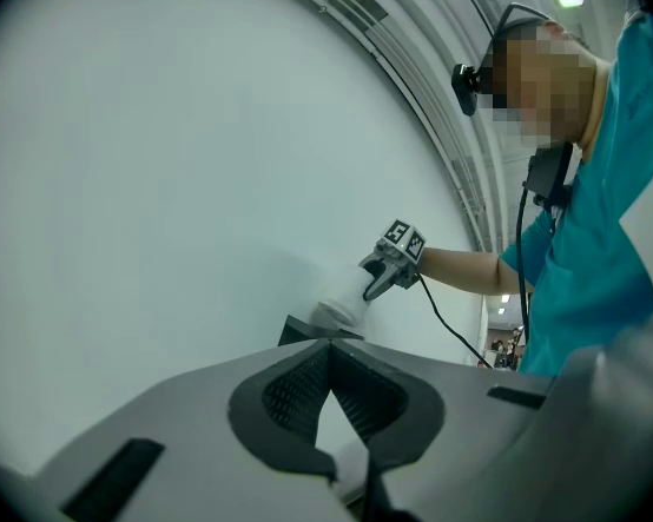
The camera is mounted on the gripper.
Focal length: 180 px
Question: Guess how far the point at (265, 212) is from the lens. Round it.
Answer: About 36 cm.

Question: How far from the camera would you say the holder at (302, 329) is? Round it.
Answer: About 33 cm.

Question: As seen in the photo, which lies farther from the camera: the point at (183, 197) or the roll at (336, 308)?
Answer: The roll at (336, 308).

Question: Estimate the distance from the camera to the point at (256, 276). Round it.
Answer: About 34 cm.

